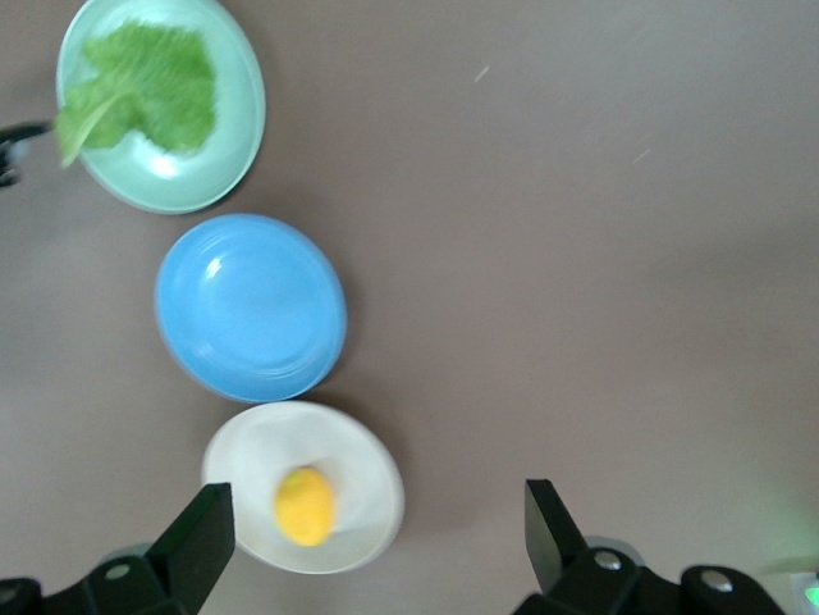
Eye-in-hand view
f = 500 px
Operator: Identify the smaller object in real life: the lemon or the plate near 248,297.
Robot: the lemon
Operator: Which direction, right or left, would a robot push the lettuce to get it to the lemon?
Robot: right
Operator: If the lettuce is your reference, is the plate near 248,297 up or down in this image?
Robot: down
